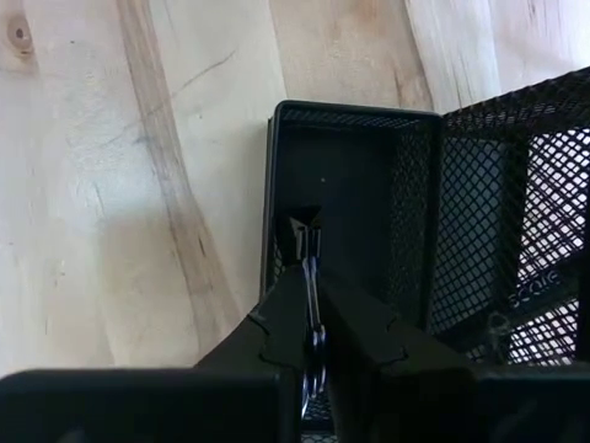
<question>Figure out whether the spot at (403, 197) or the spot at (371, 323) is nearer the camera.</question>
<answer>The spot at (371, 323).</answer>
<question>Tell me how far into the scene the spot at (172, 393) sits, measured from the camera.</question>
<answer>Approximately 3.4 cm.</answer>
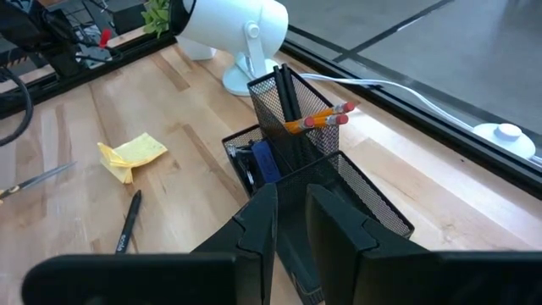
<question>Figure out whether the spot at (231, 192) or the spot at (373, 39) is nearer the camera.</question>
<answer>The spot at (231, 192).</answer>
<question>Tell me how far into the scene the spot at (197, 232) sits, measured from the camera.</question>
<answer>Approximately 30.4 cm.</answer>
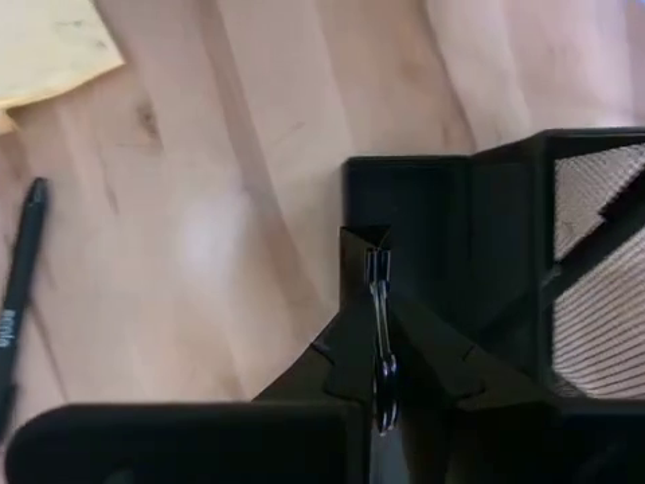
<question>Figure out whether the tiny dark clip at (376, 285) or the spot at (542, 85) is nearer the camera.</question>
<answer>The tiny dark clip at (376, 285).</answer>
<question>Tell me how far into the scene the spot at (614, 45) sits, measured from the camera.</question>
<answer>Approximately 20.6 cm.</answer>
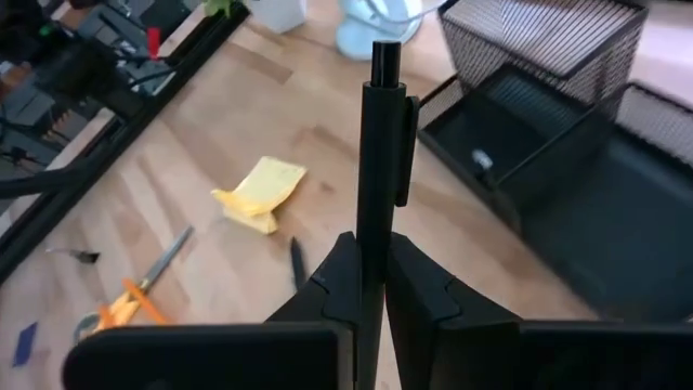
<question>Figure out whether the spot at (654, 288) or the slim black pen at (381, 163) is nearer the camera.</question>
<answer>The slim black pen at (381, 163).</answer>
<question>Tell me how far into the scene the spot at (658, 72) sits, measured from the camera.</question>
<answer>Approximately 25.0 cm.</answer>
